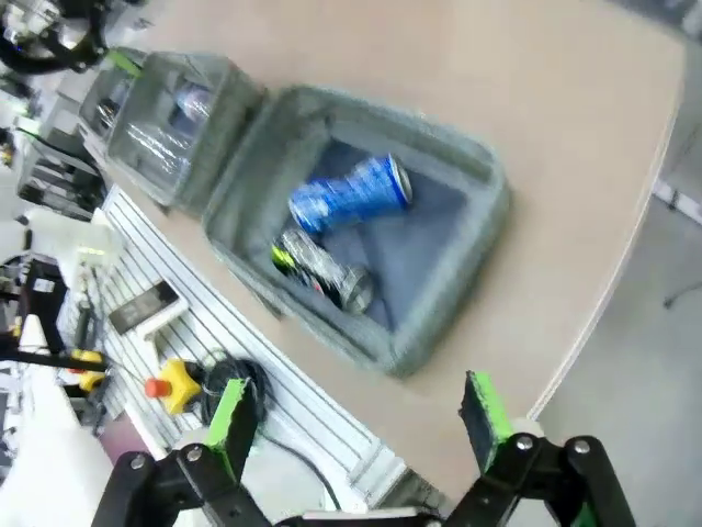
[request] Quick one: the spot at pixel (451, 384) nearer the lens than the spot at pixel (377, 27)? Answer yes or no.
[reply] Yes.
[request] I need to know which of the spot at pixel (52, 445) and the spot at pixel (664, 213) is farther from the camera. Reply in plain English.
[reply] The spot at pixel (664, 213) is deeper.
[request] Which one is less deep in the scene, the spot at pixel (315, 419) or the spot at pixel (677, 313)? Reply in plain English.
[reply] I'd say the spot at pixel (315, 419).
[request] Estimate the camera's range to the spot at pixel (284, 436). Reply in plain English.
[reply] 584 mm, roughly.
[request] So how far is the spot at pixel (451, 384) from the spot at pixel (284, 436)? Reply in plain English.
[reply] ~333 mm
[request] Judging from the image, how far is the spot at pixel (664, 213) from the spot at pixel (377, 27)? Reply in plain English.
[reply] I get 1115 mm.
